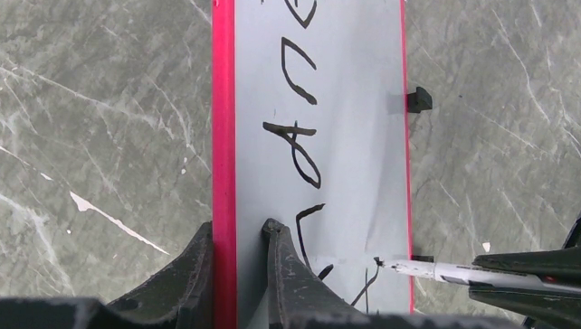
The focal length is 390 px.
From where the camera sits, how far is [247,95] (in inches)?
5.27

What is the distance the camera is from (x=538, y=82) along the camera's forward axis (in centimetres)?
43.2

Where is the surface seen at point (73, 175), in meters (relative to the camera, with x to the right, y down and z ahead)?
(-0.188, 0.010, 0.326)

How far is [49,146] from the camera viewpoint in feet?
1.065

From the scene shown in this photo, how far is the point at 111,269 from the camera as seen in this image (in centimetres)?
32.3

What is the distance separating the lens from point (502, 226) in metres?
0.403

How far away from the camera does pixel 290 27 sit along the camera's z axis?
169mm

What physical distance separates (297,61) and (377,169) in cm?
12.8

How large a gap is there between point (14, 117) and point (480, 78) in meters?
0.445

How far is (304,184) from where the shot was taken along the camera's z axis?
170mm

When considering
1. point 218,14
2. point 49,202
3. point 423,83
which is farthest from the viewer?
point 423,83

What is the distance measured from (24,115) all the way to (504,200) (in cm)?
46.1

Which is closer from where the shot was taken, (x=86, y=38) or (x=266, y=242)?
(x=266, y=242)

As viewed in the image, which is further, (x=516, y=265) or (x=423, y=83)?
(x=423, y=83)

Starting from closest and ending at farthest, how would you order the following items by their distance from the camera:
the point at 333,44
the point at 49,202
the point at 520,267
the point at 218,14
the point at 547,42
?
the point at 218,14, the point at 520,267, the point at 333,44, the point at 49,202, the point at 547,42

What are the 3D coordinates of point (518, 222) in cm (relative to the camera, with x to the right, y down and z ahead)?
(23.0, 6.0, 40.7)

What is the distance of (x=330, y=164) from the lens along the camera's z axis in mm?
198

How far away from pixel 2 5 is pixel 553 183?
0.556m

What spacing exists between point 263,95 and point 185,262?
69 millimetres

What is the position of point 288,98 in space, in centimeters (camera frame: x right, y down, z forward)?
(-0.1, -2.7, 16.2)

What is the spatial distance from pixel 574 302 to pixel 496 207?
0.261 metres

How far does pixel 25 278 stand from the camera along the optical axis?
0.308 meters

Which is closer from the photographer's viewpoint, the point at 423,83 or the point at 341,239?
the point at 341,239
